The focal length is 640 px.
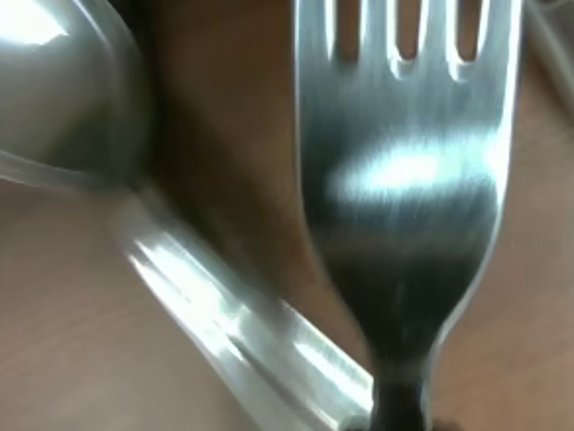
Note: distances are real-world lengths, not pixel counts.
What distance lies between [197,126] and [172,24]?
0.054ft

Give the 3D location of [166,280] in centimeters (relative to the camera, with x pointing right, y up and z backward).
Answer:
(-2.2, -1.2, -12.4)

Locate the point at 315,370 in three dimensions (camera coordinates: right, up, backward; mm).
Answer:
(6, -31, -128)

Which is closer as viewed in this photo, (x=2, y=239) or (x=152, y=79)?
(x=152, y=79)

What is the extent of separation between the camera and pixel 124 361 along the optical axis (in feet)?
0.445

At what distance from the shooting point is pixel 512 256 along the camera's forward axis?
10.8 cm

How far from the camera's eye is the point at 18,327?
136 millimetres

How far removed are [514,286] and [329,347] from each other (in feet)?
0.123

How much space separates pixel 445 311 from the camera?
0.281 feet

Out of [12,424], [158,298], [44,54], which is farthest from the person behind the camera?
[12,424]

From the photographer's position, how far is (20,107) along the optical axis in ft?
0.325

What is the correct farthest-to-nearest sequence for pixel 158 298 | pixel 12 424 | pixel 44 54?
pixel 12 424 → pixel 158 298 → pixel 44 54

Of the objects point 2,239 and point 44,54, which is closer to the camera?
point 44,54

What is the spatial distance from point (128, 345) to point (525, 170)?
0.276 feet

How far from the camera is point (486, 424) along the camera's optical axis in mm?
126

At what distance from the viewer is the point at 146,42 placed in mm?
103

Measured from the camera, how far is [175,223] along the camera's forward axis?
0.118 meters

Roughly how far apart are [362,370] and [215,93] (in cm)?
6.0

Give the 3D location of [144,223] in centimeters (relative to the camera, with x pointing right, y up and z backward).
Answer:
(-2.4, -0.1, -11.9)

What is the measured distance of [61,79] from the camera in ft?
0.326

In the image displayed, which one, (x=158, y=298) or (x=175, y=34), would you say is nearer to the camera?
(x=175, y=34)

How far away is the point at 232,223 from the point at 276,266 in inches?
0.44

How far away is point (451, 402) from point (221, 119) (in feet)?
0.235
